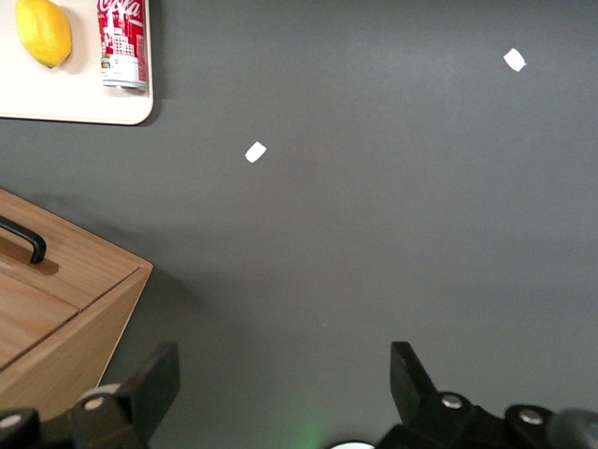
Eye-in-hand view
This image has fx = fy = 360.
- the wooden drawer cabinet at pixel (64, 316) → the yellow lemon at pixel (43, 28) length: 0.35 m.
